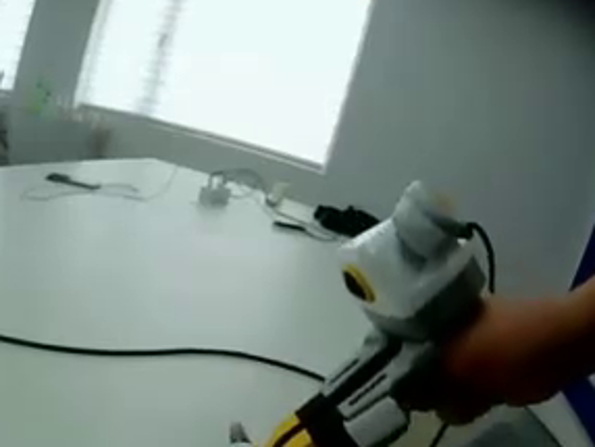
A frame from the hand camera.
Input: Please report the distance between the lens and point column 40, row 267. (Unit: centimeters) A rough figure will do. Reply in plain English.
Output: Maybe 61 cm.
Input: Point column 469, row 354 — depth? (Unit: centimeters) A rough figure will do. Reply in plain English.
Output: Roughly 23 cm from the viewpoint.
Input: Check whether point column 571, row 42 lies at a greater depth than point column 167, row 42. Reply YES or NO.
Output: NO
Input: How far away does point column 217, row 115 sit from the point where this was shot? (Unit: centimeters) A rough figure will do. Reply in plain English.
Output: Point column 217, row 115 sits about 259 cm away.
Input: I want the one farther from the camera, point column 69, row 321 or point column 425, row 69. Reply in plain English.
Output: point column 425, row 69
Input: Find the real distance, not the image one, between point column 167, row 42 and point column 69, row 321. (Unit: centimeters) A rough figure will do. Reply in plain English.
Output: About 252 cm.
Input: Give the 3D distance separating point column 425, row 69 and point column 217, row 115. (Unit: centimeters) A rough figure will do. Reply in plain English.
Output: Roughly 124 cm in a straight line.
